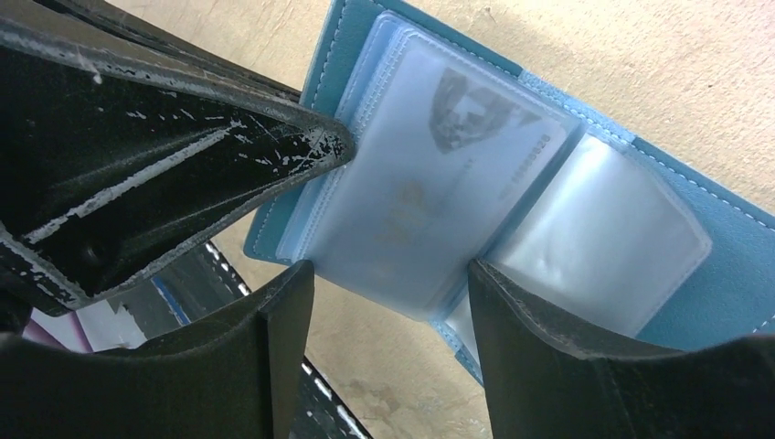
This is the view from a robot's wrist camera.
Is the robot's tool lined up with the wallet at <496, 174>, allowing 0.022 meters of error?
Answer: No.
Distance of the wallet at <496, 174> from the lens?
Answer: Looking through the camera, the wallet at <496, 174> is about 0.122 meters away.
